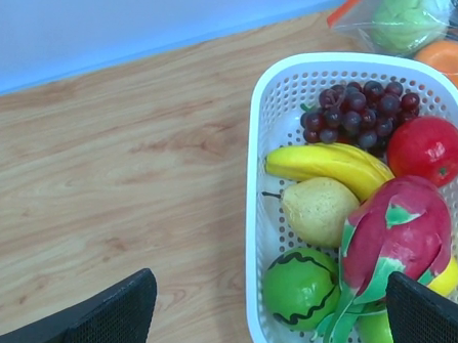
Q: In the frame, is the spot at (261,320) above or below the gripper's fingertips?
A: Below.
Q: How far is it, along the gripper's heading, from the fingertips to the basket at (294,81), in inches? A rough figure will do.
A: 14 in forward.
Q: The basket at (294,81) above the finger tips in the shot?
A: Yes.
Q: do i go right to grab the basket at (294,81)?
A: yes
